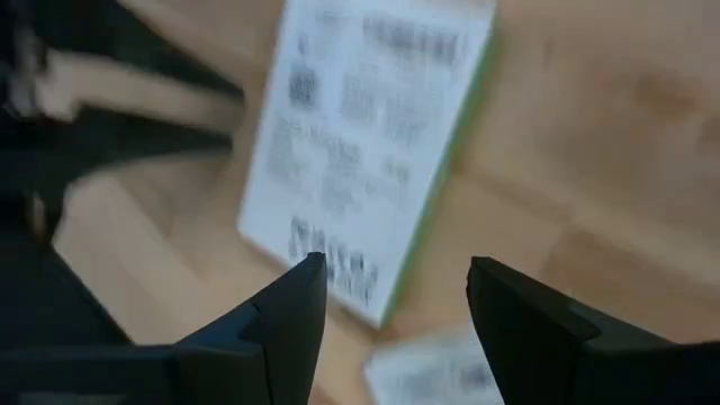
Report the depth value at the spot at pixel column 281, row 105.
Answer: about 0.154 m
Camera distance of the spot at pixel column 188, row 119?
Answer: about 0.211 m
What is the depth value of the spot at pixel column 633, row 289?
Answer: about 0.107 m
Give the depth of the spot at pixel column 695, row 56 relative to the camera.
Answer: about 0.094 m
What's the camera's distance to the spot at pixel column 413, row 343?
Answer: about 0.148 m
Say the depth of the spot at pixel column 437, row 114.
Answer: about 0.120 m
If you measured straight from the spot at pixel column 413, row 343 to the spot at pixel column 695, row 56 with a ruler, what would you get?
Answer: about 0.128 m
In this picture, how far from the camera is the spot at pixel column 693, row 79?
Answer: about 0.095 m
